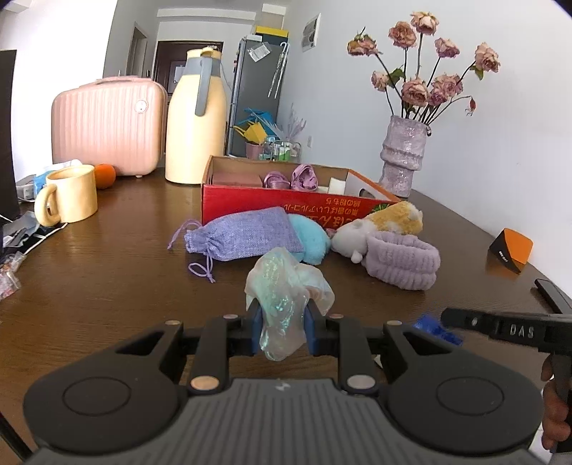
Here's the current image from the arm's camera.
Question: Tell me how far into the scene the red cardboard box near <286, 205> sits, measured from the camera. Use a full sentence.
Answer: From the lens, the red cardboard box near <286, 205> is about 38.7 cm away.

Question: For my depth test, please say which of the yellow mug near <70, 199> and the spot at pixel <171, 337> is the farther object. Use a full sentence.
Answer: Looking at the yellow mug near <70, 199> and the spot at pixel <171, 337>, the one further back is the yellow mug near <70, 199>.

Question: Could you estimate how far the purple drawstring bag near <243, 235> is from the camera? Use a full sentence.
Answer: The distance between the lens and the purple drawstring bag near <243, 235> is 30.8 cm.

